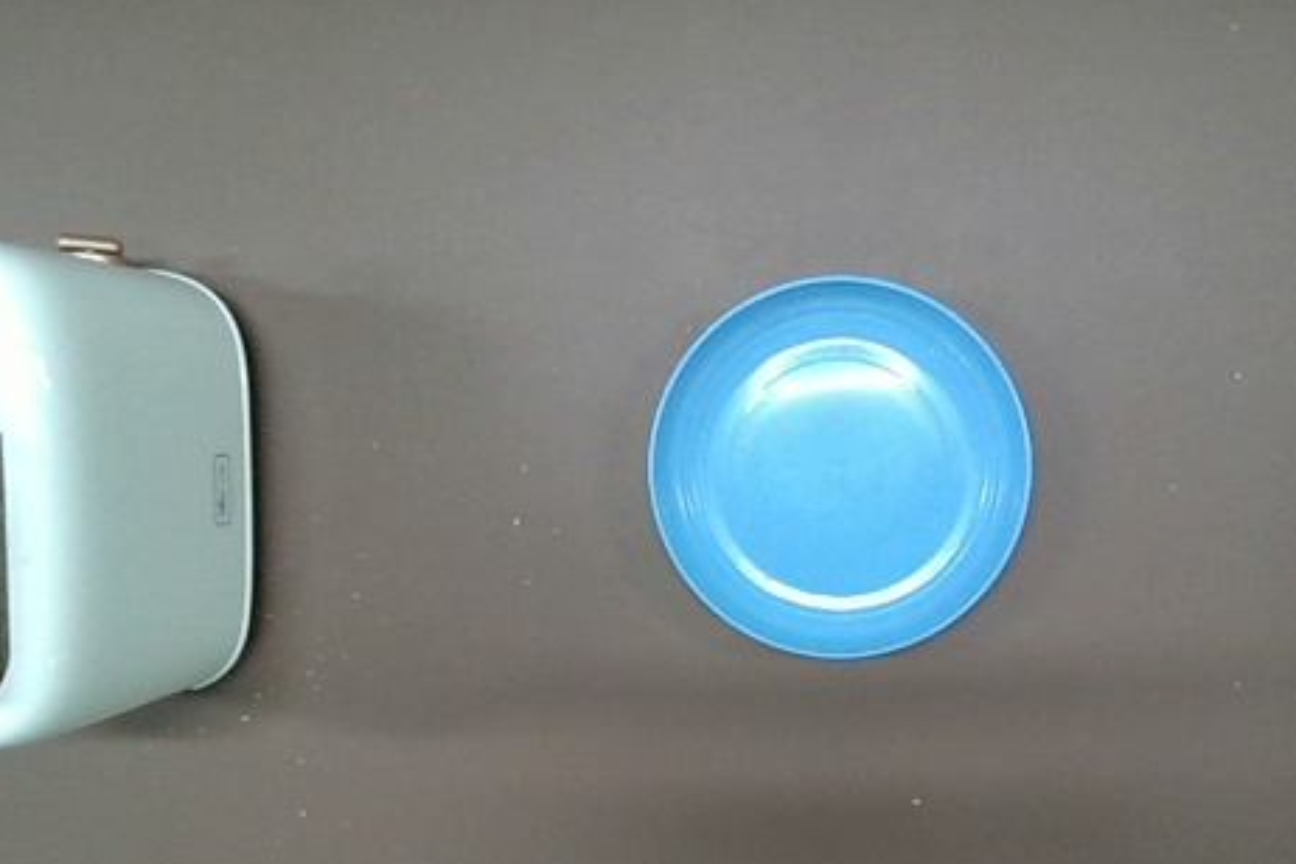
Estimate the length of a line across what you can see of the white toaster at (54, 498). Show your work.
True span ~ 21.4 cm
Opposite edges: (54, 251), (54, 733)
Span in the image = 733 - 251 = 482 px
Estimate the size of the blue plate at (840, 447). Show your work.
True span ~ 19.9 cm
Opposite edges: (649, 468), (1030, 468)
Span in the image = 1030 - 649 = 381 px
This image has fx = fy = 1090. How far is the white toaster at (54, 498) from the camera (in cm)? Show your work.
Distance = focal length * true span / span in the image = 1090 * 21.4 / 482 = 48.4 cm
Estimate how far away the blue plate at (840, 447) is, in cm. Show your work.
Distance = focal length * true span / span in the image = 1090 * 19.9 / 381 = 56.9 cm
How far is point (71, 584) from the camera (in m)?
0.466
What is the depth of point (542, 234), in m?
0.590
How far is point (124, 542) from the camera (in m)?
0.494
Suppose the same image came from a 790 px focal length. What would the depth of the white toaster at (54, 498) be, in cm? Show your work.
Distance = focal length * true span / span in the image = 790 * 21.4 / 482 = 35.1 cm
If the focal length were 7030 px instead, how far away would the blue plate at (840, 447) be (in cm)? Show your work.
Distance = focal length * true span / span in the image = 7030 * 19.9 / 381 = 367.2 cm
